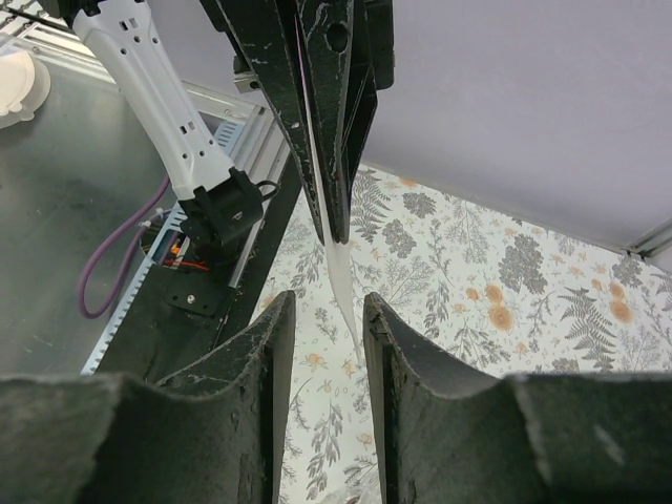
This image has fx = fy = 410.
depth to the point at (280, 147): 714 millimeters
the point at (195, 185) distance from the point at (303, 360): 255 millimeters
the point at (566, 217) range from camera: 808 millimeters
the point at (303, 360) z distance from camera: 531 millimeters
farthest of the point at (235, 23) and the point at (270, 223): the point at (270, 223)
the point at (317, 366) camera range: 531 millimeters
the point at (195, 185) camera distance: 439 millimeters
